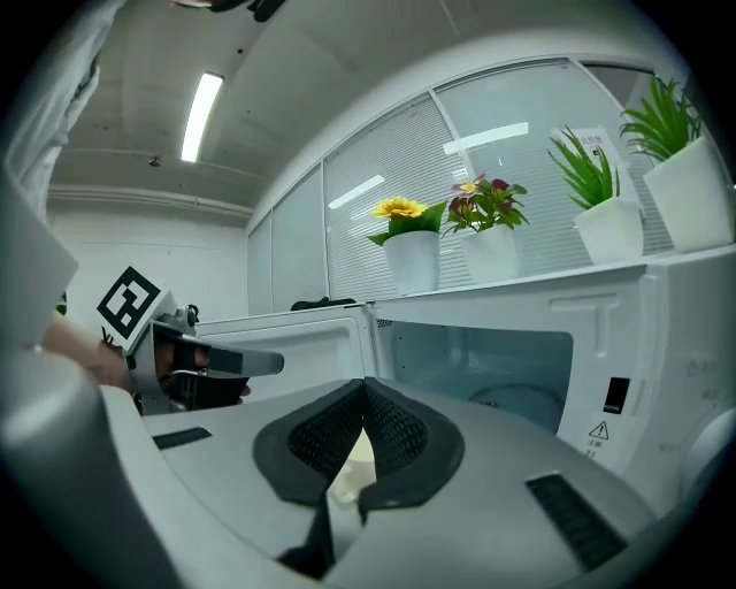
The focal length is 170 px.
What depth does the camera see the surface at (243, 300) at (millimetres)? 2510 mm
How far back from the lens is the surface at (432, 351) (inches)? 15 in
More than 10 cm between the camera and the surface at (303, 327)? yes
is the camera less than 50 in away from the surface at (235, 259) no
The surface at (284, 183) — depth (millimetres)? 1820 mm
